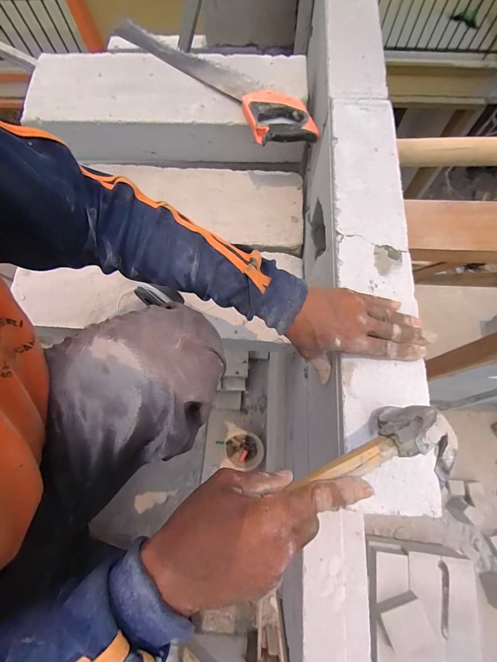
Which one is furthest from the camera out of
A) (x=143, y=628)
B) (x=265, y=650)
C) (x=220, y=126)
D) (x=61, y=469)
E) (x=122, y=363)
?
(x=265, y=650)

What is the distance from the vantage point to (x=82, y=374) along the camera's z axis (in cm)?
30.1

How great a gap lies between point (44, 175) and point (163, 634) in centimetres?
34.8

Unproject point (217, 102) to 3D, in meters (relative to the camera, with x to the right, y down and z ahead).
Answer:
(-0.066, -0.486, 0.639)

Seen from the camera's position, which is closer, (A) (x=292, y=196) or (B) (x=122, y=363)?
(B) (x=122, y=363)

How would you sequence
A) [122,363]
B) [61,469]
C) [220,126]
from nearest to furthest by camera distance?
[122,363] < [61,469] < [220,126]

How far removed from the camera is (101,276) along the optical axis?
63.1 cm

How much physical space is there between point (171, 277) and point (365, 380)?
0.821 feet

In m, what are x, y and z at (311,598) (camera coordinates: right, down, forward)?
(0.097, 0.412, 0.460)

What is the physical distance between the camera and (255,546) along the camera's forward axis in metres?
0.204

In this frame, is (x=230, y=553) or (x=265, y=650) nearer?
(x=230, y=553)

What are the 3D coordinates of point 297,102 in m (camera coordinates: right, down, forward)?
(0.096, -0.451, 0.591)

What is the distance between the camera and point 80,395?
0.303m

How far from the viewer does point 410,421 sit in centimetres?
24.7

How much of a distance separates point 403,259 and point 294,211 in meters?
0.347

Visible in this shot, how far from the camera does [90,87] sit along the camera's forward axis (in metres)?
0.653

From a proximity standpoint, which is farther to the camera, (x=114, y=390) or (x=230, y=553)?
(x=114, y=390)

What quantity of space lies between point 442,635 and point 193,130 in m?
2.995

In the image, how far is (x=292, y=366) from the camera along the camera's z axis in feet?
2.515

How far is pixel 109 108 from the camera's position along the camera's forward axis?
24.92 inches

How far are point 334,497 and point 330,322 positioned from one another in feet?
0.557

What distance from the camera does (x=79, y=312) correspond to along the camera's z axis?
0.609 m

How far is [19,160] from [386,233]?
0.406 m
